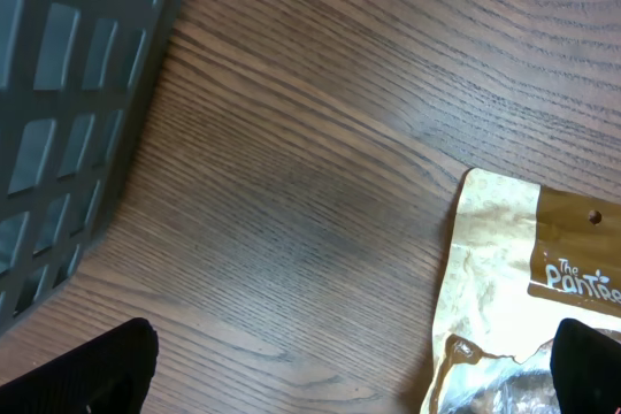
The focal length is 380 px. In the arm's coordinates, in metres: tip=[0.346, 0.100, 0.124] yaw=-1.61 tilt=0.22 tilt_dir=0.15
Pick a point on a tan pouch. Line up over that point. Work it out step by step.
Tan pouch: at (561, 254)
Where the gripper would land: (356, 211)
Gap right in the image: about 0.114 m
Gap up in the image: about -0.018 m
Image right, in the arm's axes = (cos(yaw), sin(yaw)) = (cos(-1.61), sin(-1.61)) = (-0.039, -0.999)
Image up, in the arm's axes = (-sin(yaw), cos(yaw)) = (0.999, -0.039)
Move = gap right * image right + gap up * image up = 0.114 * (-0.039, -0.999) + (-0.018) * (0.999, -0.039) = (-0.022, -0.113) m
Target = tip + move = (0.346, 0.100) + (-0.022, -0.113) = (0.324, -0.013) m
Distance to move = sqrt((-0.022)^2 + (-0.113)^2) = 0.115 m
Already lined up (within 0.02 m)? 0.115 >= 0.02, so no
